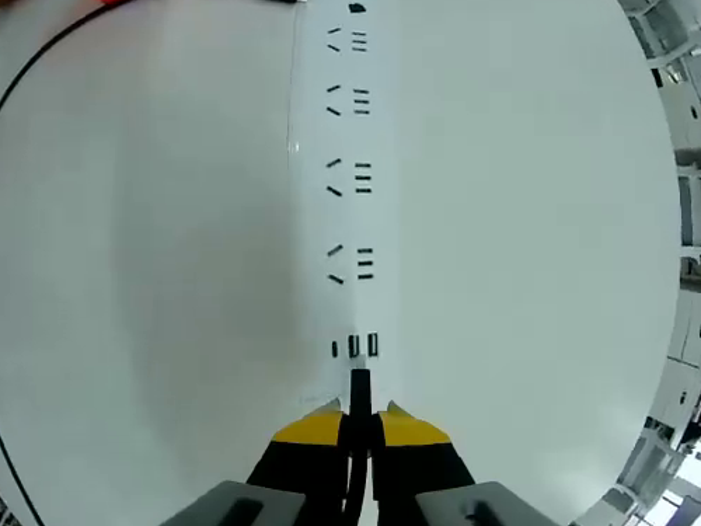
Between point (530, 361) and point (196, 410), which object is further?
point (530, 361)

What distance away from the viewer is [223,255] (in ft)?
0.421

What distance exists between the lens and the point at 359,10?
12.9 cm

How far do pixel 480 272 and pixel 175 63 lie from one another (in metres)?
0.208

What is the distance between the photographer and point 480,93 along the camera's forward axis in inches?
5.89

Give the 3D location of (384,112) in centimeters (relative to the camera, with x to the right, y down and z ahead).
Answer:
(1.7, -7.7, 13.8)

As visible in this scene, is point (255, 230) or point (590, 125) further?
point (590, 125)

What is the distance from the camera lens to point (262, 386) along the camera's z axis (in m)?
0.137

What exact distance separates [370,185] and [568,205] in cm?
15.3

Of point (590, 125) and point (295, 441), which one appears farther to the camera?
point (590, 125)

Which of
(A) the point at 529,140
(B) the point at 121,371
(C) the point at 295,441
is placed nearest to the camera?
(C) the point at 295,441

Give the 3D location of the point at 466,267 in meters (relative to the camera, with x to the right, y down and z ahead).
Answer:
(0.064, 0.002, 0.155)

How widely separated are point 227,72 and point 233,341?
137mm

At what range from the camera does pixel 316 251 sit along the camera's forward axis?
137 millimetres

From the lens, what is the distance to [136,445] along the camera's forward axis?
122 mm

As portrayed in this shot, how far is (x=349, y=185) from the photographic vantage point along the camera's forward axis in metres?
0.138

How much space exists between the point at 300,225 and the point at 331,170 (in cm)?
3.0

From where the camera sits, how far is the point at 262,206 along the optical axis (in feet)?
0.428

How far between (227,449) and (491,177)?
220 mm

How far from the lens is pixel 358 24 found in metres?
0.131

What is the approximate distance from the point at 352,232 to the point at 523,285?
11.6 centimetres

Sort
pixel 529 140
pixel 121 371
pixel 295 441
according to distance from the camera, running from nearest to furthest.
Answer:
pixel 295 441 < pixel 121 371 < pixel 529 140

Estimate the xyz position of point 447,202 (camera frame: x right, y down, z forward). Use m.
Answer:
(0.052, -0.032, 0.149)
